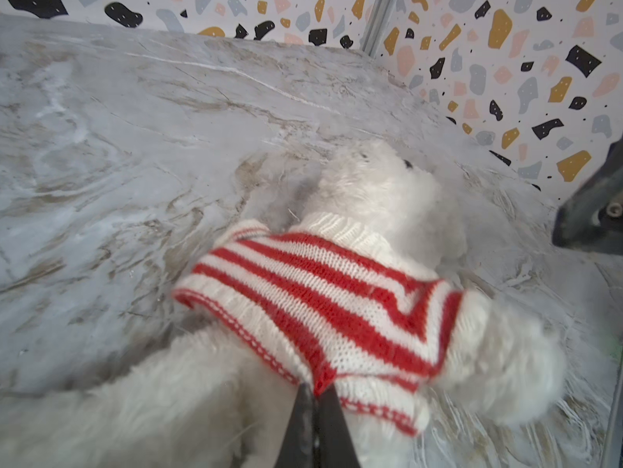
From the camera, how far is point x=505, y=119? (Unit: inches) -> about 22.4 in
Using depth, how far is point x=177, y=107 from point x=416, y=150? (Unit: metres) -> about 0.354 m
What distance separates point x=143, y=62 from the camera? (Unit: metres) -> about 0.363 m
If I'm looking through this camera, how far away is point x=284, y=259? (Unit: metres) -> about 0.131 m
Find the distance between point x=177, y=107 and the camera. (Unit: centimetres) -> about 32.3 cm
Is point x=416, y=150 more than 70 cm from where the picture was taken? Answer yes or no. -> no
